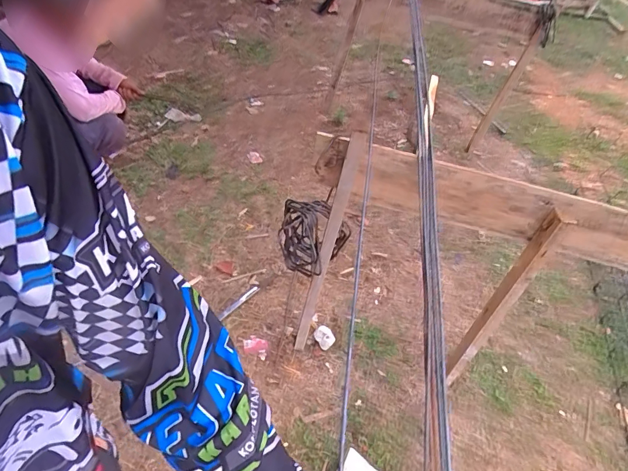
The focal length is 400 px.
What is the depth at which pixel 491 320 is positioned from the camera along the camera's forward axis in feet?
4.000

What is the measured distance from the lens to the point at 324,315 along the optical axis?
62.94 inches

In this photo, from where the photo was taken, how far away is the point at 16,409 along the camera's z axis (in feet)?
0.810

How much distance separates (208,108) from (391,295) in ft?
5.550

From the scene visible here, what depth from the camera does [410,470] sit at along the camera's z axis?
49.24 inches

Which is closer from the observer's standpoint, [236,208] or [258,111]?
[236,208]

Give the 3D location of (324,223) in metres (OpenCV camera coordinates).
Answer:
(0.029, -0.035, 1.164)

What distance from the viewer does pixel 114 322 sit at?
0.263 meters

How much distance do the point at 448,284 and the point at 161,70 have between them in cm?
213.9

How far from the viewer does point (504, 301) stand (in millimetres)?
1150

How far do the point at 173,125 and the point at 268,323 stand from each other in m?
1.260

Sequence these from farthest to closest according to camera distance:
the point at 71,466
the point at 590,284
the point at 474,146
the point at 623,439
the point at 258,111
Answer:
the point at 474,146 > the point at 258,111 > the point at 590,284 > the point at 623,439 > the point at 71,466

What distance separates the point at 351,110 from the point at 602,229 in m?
1.773

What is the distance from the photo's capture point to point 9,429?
0.818 ft

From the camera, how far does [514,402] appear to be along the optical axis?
1454 millimetres

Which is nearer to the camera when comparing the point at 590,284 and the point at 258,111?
the point at 590,284

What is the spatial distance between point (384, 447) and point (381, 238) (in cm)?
92.4

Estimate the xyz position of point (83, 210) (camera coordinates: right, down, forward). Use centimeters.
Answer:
(-13.7, -1.5, 24.0)

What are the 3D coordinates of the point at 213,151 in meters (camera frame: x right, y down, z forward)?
(-0.507, -0.424, 2.042)

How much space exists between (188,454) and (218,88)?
7.833 ft

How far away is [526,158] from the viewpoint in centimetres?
248.8

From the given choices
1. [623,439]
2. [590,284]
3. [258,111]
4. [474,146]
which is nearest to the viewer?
[623,439]
